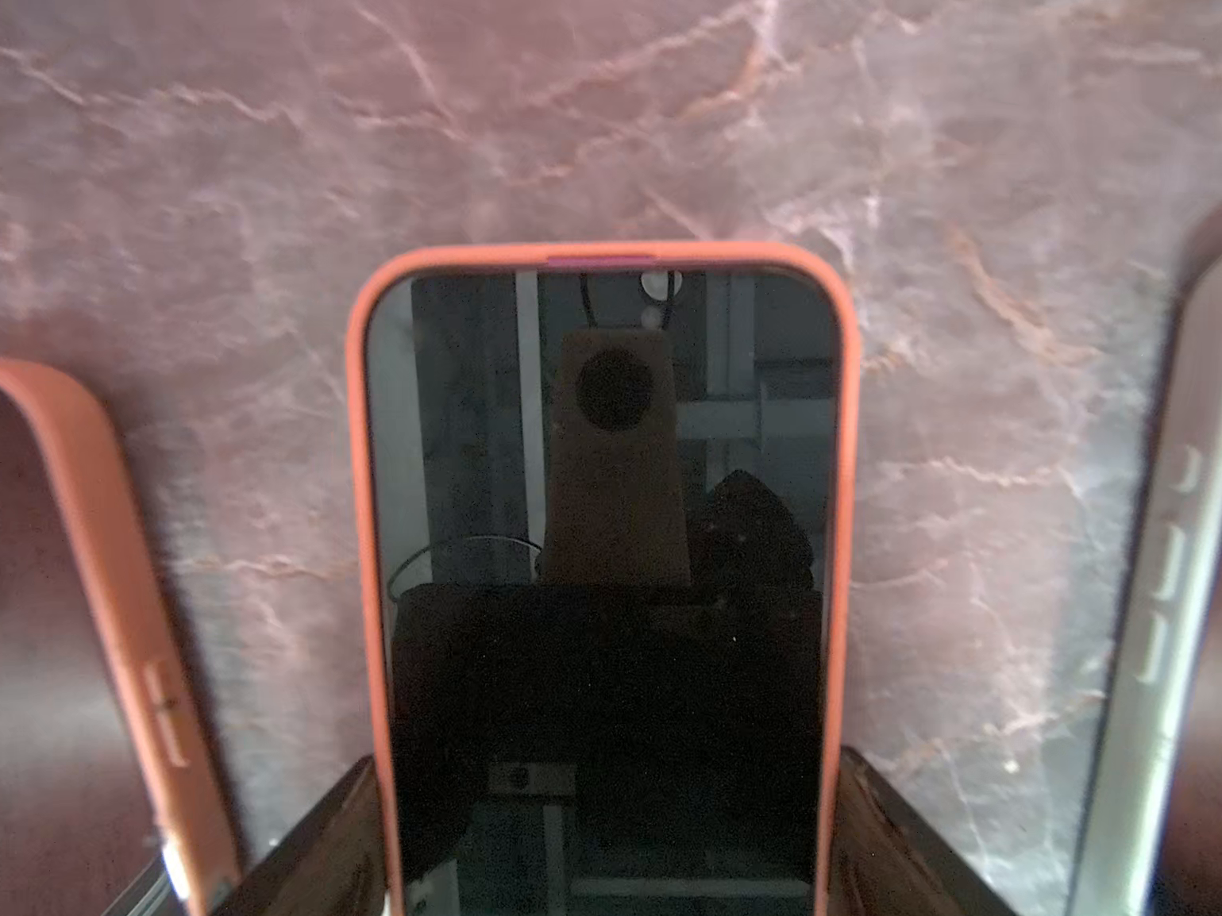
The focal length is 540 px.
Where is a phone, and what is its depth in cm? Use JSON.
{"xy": [704, 408], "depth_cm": 8.4}
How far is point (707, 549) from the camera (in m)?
0.09
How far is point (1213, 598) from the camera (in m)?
0.09
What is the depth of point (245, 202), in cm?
8.6
